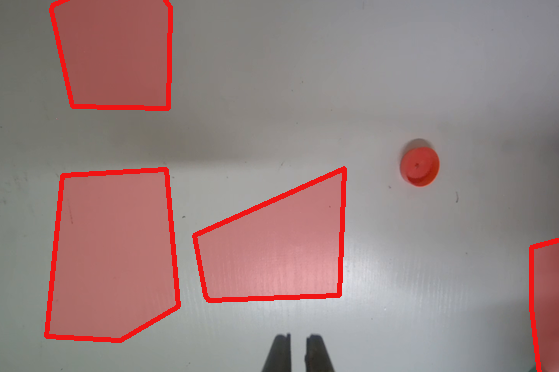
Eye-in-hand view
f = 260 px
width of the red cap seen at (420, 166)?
2.9cm
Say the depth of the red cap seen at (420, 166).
18.7cm
